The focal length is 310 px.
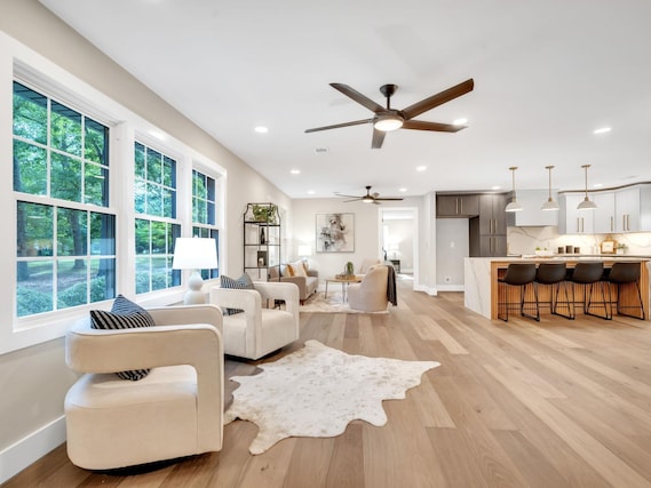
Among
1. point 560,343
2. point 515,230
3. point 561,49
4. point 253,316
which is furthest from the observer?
point 515,230

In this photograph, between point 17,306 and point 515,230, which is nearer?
point 17,306

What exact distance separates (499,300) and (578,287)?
1436mm

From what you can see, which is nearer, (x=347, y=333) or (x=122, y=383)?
(x=122, y=383)

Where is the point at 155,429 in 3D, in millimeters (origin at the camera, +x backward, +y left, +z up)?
(-1521, 838, -912)

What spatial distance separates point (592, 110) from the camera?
3.08 metres

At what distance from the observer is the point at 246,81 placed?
257 centimetres

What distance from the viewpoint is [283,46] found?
211 centimetres

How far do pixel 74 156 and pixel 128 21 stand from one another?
929mm

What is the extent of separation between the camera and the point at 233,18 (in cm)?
186

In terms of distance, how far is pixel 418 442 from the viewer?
1.77m

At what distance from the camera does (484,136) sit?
3787mm

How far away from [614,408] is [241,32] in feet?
11.8

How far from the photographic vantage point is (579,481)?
1454 mm

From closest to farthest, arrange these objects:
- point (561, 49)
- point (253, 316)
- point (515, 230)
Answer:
point (561, 49) → point (253, 316) → point (515, 230)

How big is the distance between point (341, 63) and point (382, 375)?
2.57 metres

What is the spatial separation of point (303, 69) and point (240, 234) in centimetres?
289

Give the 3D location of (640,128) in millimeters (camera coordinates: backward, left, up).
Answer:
(-3543, -3684, 1352)

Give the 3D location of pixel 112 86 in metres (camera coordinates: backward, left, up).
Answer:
(-2.30, 1.58, 1.17)

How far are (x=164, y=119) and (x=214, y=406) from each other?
258 cm

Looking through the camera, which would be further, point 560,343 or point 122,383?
point 560,343

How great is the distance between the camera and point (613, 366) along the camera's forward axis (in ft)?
9.49

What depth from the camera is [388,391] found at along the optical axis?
7.85 feet
